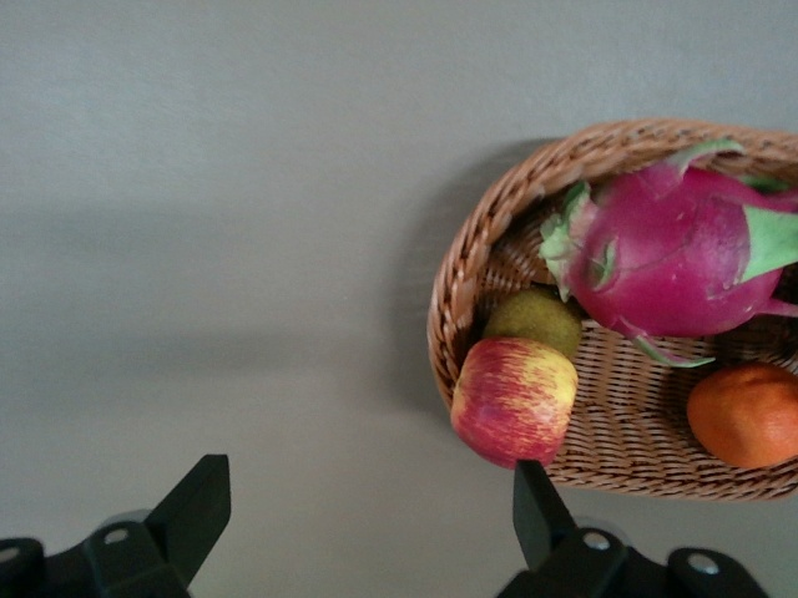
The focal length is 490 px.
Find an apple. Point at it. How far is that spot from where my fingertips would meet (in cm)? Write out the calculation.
Where the fingertips would meet: at (372, 486), depth ~ 16.4 cm
Apple: at (514, 398), depth ~ 24.5 cm
Ahead = object depth - fingertip depth = 24.5 - 16.4 = 8.1 cm
Right of the fingertips ~ 6.7 cm
Down from the fingertips ~ -1.5 cm
Total distance = sqrt(ahead**2 + right**2 + down**2) = sqrt(8.1**2 + 6.7**2 + (-1.5)**2) = 10.6 cm
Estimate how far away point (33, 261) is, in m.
0.339
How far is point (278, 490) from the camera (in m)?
0.398
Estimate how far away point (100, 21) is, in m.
0.298
